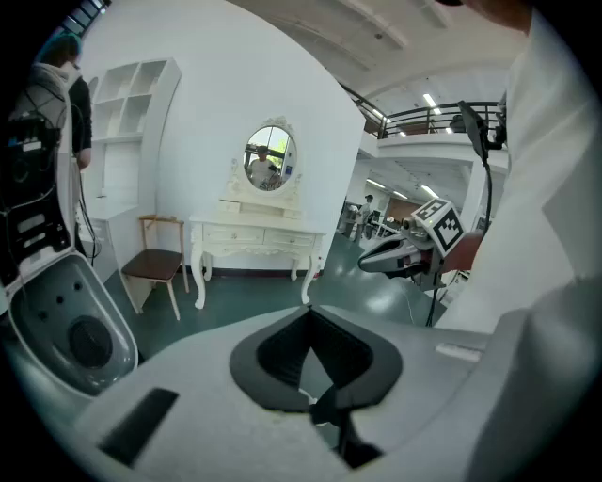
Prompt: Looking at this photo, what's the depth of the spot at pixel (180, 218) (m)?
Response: 1.07 m.

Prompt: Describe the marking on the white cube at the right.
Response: It has black-and-white square marker patterns on its faces.

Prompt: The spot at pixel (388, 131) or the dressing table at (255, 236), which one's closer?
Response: The dressing table at (255, 236).

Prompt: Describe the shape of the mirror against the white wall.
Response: The mirror is oval.

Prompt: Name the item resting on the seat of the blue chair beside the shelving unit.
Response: The chair is brown, not blue, and its seat is empty.

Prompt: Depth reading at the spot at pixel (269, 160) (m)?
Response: 1.18 m.

